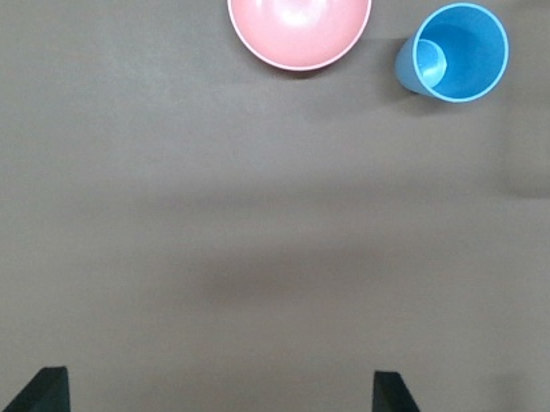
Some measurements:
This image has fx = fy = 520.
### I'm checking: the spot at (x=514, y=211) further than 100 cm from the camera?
no

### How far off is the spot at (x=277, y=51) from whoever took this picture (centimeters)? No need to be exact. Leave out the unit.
51

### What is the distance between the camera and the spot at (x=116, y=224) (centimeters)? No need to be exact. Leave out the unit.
56

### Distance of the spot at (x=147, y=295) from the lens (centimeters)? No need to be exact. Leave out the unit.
57

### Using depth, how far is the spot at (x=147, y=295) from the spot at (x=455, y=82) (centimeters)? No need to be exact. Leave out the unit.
40

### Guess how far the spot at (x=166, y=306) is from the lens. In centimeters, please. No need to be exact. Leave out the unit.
57

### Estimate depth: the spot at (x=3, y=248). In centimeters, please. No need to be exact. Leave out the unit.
56

